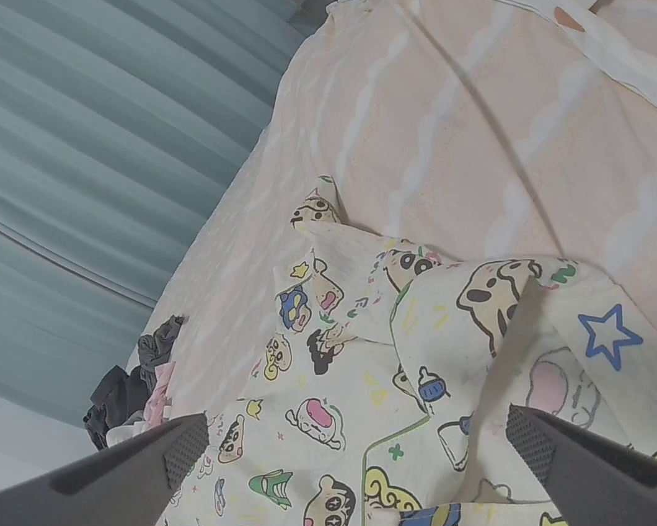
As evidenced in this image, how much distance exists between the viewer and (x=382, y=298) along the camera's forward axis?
0.639ft

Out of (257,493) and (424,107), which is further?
(257,493)

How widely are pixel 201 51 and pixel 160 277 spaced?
3.698 ft

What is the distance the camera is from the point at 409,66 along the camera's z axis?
0.209m

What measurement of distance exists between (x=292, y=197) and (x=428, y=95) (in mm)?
292

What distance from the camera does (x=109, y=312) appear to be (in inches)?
63.58

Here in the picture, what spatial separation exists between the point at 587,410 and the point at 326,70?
1.217ft

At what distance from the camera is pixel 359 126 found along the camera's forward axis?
0.248 meters

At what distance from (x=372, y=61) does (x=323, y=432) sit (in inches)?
11.71

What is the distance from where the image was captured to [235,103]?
1317mm

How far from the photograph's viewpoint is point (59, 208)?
4.213 feet

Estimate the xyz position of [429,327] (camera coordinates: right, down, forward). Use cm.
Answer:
(4.7, 3.0, 14.5)

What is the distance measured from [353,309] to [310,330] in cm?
7.1

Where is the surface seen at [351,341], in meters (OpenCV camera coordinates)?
(0.016, 0.055, 0.221)

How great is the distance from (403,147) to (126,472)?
0.731 feet

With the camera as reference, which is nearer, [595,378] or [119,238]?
[595,378]

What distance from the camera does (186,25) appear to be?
1.094 metres

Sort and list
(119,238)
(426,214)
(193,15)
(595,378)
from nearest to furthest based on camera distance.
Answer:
(595,378) → (426,214) → (193,15) → (119,238)

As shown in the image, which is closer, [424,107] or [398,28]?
[424,107]

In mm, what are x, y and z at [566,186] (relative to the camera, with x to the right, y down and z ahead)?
(121, -39, 137)

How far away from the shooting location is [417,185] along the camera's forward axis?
20.4 centimetres

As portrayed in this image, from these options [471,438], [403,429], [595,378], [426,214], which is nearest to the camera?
[595,378]

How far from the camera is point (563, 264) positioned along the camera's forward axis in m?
0.114
